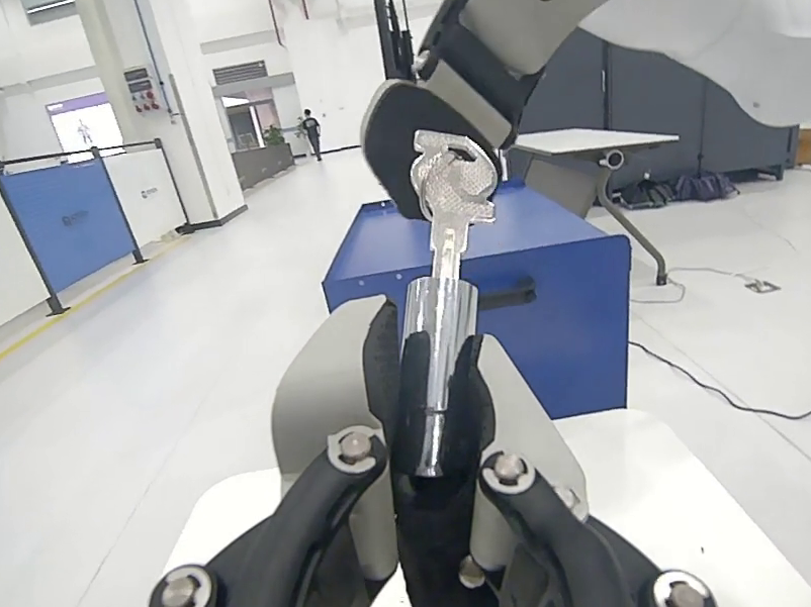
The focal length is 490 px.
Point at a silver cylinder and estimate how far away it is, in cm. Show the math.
Pixel: (442, 306)
Opposite edges: (424, 476), (444, 278)
Apparent size = √((444 - 424)² + (476 - 278)²) = 199 px
True size ≈ 4.8 cm
Distance from the camera = focal length · true size / apparent size = 490 · 4.8 / 199 = 11.8 cm
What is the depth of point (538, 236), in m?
0.67
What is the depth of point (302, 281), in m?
3.50
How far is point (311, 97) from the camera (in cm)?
712.2
